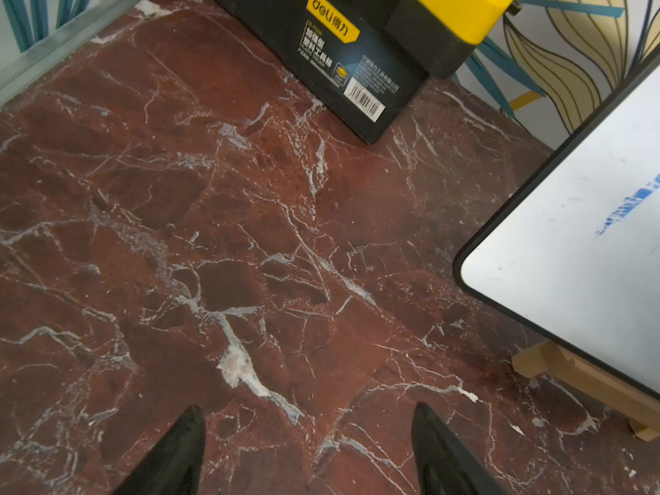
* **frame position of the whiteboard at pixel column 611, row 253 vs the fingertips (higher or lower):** higher
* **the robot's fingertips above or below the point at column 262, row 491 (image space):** above
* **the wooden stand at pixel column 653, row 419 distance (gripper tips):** 13.4 inches
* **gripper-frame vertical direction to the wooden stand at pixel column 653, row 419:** down
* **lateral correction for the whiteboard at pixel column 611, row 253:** 8.0 inches right
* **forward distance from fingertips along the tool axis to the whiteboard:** 4.6 inches
